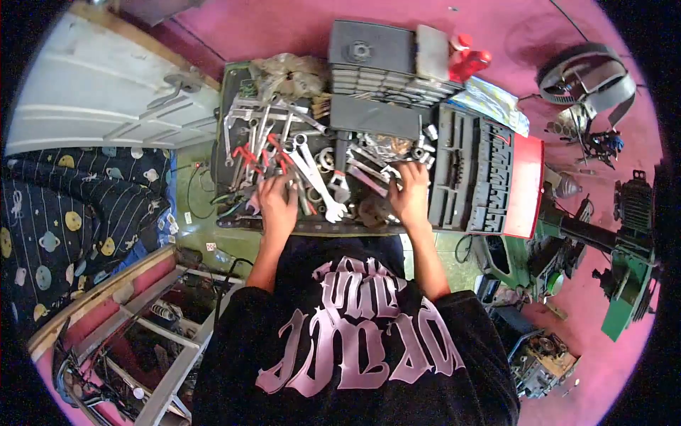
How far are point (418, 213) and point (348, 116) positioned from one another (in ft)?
0.935

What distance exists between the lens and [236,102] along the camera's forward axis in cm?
53.0

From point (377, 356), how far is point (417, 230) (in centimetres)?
25.3

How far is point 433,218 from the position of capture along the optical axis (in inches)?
23.51

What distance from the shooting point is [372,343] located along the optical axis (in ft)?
0.815

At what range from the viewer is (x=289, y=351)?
214 millimetres

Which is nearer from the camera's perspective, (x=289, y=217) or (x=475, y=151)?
(x=289, y=217)

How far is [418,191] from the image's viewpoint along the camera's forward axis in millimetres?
395

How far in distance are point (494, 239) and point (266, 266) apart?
1.436 metres

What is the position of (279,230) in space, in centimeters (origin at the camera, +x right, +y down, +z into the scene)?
(-11.0, 3.2, 42.9)

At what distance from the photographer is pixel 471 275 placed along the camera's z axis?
141.9 centimetres

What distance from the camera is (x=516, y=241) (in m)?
0.892

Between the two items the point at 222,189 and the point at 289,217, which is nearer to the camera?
the point at 289,217

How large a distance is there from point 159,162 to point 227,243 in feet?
2.578

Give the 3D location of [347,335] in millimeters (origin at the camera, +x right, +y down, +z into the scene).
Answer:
(18, 162, 259)

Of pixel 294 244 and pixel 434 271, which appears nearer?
pixel 434 271

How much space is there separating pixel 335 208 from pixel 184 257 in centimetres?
138.6

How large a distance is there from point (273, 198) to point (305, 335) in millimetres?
276

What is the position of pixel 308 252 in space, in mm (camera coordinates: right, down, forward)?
(-64, 93, 526)

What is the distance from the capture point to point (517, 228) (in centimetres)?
58.9

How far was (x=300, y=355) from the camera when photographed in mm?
207
